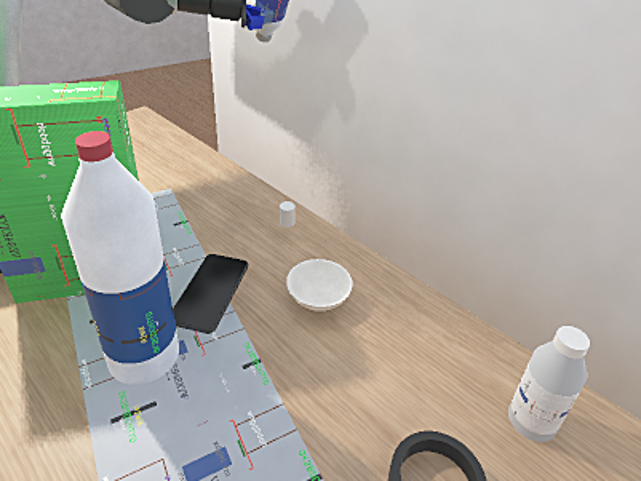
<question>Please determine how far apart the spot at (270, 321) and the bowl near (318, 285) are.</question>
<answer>I'd say 0.095 meters.</answer>
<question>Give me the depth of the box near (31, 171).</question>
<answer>Depth: 0.577 meters.</answer>
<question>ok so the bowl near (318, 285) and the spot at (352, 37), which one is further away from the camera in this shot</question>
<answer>The spot at (352, 37) is farther.</answer>
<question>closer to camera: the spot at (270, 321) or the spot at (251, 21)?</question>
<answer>That's the spot at (270, 321).</answer>
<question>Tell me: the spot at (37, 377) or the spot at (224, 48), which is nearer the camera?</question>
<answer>Closer: the spot at (37, 377)</answer>
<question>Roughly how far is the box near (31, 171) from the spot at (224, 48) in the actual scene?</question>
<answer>I'd say 0.760 meters.</answer>
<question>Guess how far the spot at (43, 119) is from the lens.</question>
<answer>Around 0.540 meters.</answer>
